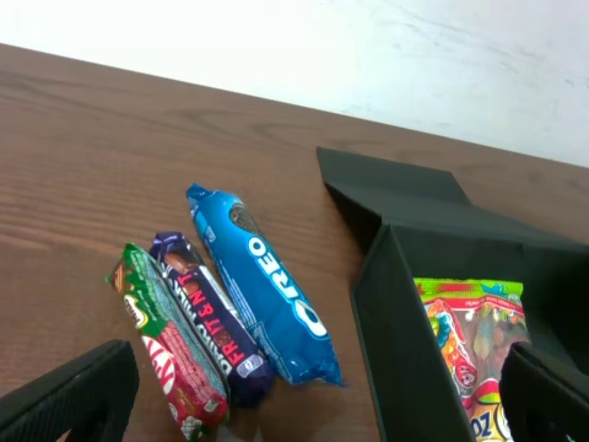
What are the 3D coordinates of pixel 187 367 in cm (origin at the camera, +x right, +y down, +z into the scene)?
(-5.8, 8.0, 21.9)

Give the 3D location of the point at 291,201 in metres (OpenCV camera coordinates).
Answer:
(-0.003, -0.020, 0.416)

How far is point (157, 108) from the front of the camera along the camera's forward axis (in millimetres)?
499

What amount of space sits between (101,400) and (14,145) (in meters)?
0.381

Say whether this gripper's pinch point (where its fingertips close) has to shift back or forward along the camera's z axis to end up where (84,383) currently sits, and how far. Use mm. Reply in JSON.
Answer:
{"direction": "back", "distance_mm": 18}

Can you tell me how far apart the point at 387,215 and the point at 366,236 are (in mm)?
111

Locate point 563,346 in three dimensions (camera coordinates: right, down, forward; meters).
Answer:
(0.238, 0.111, 0.336)

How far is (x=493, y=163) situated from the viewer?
0.640 meters

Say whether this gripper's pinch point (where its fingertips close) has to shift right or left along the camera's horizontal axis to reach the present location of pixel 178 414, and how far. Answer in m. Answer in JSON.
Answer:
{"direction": "left", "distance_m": 0.063}

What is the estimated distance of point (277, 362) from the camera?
23.1 centimetres

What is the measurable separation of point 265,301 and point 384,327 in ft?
0.278

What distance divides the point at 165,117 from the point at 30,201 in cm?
19.9

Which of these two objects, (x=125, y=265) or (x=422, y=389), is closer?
(x=422, y=389)

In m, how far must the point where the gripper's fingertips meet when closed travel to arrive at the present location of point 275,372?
0.154

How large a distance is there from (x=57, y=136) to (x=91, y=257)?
173 mm

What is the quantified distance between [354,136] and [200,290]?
38.7 centimetres

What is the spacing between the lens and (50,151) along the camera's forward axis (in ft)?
1.257

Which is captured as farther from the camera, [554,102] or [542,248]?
[554,102]

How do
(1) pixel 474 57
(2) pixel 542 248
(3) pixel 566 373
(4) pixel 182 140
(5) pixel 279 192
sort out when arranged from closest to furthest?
(3) pixel 566 373
(2) pixel 542 248
(5) pixel 279 192
(4) pixel 182 140
(1) pixel 474 57

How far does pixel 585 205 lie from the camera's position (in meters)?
0.604

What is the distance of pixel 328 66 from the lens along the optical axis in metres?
0.585

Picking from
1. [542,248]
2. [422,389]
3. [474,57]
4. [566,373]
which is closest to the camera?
[566,373]

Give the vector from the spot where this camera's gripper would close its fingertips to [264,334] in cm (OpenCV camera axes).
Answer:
(-2.2, 3.4, 14.4)

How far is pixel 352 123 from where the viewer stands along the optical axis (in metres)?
0.616

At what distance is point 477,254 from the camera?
31.0 cm

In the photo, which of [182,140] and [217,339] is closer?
[217,339]

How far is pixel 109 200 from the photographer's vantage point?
352 millimetres
